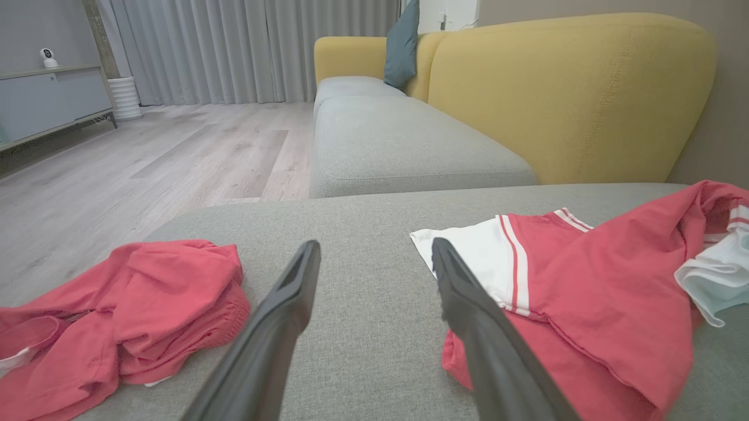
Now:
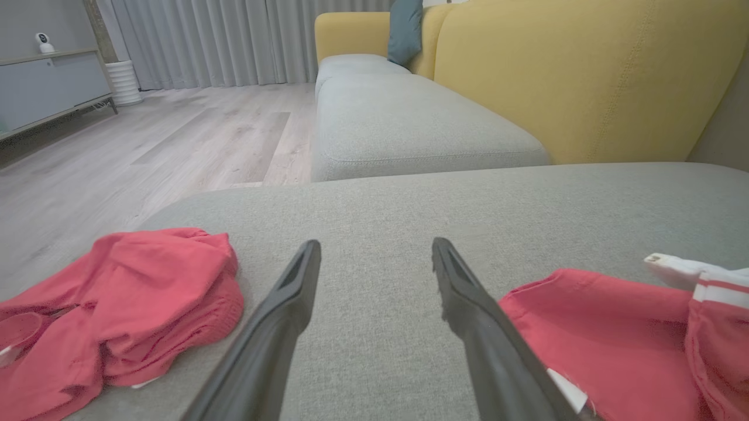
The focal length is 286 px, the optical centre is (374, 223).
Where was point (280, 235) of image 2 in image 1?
[282, 247]
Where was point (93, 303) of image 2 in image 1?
[110, 307]
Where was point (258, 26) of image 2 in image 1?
[259, 47]
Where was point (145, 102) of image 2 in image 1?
[145, 117]
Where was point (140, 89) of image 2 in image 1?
[141, 104]
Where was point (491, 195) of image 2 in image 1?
[479, 213]
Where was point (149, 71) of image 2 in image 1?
[150, 87]
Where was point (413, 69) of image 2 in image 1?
[408, 92]
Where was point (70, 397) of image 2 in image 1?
[87, 394]
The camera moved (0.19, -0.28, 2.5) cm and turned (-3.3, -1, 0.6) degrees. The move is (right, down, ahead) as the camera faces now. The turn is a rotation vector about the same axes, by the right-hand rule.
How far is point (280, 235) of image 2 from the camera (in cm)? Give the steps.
In image 1: (282, 247)
Lens distortion: small
Without the rotation = (282, 247) rotated by (3.3, 1, -0.6) degrees = (288, 231)
Shift in x = 288 - 280 = 8 px, too small to triangulate
Depth by eye ≈ 31.8 cm
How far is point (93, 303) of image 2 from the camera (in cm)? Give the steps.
In image 1: (110, 307)
Lens distortion: too large to triangulate
Depth by eye ≈ 21.0 cm
